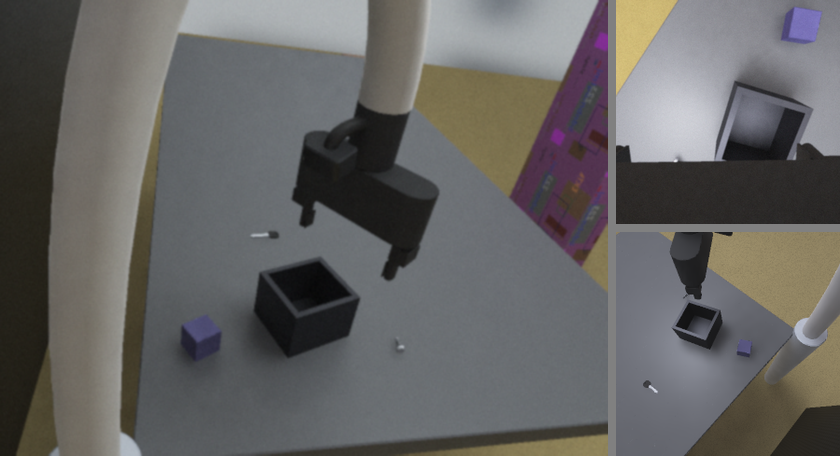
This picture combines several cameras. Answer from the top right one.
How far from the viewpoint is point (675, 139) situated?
308 mm

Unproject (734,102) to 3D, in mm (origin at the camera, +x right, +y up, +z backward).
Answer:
(8, 11, -222)

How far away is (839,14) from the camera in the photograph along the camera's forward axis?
0.266 meters

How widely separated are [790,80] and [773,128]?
0.261 ft

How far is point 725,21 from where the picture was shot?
0.871 feet

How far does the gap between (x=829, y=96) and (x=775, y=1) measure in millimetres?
162

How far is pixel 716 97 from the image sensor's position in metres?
0.292

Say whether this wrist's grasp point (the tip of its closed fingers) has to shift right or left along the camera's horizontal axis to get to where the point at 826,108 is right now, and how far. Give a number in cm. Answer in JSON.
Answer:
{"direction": "right", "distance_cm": 16.6}

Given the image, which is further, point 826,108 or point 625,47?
point 625,47

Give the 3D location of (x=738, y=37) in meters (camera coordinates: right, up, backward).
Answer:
(0.015, 0.106, -0.271)

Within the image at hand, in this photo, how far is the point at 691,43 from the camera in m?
0.272

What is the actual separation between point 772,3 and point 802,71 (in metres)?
0.105

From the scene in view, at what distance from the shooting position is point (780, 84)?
28.9 centimetres

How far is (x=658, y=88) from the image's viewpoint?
0.942 ft

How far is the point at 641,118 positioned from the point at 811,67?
0.891 feet

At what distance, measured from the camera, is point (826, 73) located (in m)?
0.286

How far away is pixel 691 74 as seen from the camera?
28.3 cm

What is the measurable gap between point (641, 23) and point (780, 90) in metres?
0.843

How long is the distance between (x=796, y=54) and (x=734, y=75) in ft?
0.316

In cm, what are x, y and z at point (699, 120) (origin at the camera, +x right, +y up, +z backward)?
(-4.5, -1.3, -30.1)

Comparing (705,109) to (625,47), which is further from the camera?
(625,47)

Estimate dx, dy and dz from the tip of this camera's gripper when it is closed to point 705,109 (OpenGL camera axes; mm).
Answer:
(-26, 32, -172)

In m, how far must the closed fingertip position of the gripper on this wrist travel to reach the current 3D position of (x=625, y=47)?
0.968
